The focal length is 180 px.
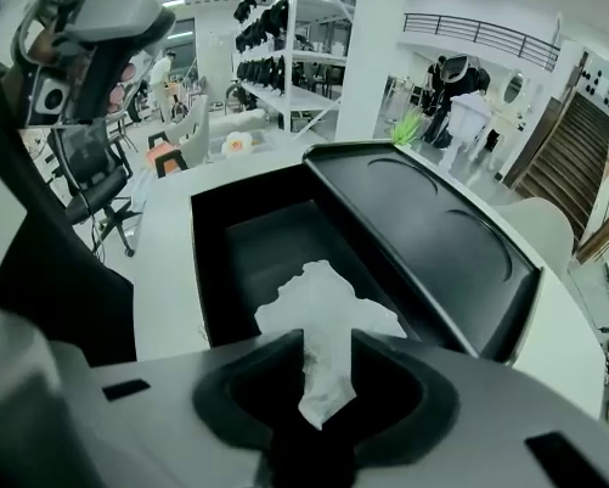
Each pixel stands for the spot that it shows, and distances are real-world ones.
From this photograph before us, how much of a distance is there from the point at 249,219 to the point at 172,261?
0.100 metres

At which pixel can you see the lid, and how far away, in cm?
(426, 225), 12.4 cm

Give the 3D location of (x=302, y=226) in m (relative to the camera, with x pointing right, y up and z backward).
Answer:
(-0.003, 0.019, -0.200)

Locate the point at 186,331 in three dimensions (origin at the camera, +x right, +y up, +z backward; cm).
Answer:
(-10.5, -7.6, -14.2)

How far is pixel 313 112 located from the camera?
6.188 ft

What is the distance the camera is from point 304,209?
0.215 m

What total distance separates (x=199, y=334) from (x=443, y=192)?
0.268m

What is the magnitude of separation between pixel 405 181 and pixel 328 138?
1.808 meters

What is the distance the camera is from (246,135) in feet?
5.047

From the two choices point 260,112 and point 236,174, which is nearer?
point 236,174

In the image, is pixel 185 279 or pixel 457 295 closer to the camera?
pixel 457 295

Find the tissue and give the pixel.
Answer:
(322, 304)

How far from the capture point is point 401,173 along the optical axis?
0.173 metres

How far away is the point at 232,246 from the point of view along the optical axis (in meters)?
0.187

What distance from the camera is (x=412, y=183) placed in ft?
0.530

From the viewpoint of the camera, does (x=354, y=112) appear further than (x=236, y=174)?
Yes

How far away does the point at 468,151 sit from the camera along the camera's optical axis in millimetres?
1756

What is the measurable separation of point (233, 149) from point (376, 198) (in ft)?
5.790

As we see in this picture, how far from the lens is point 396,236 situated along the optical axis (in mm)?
117
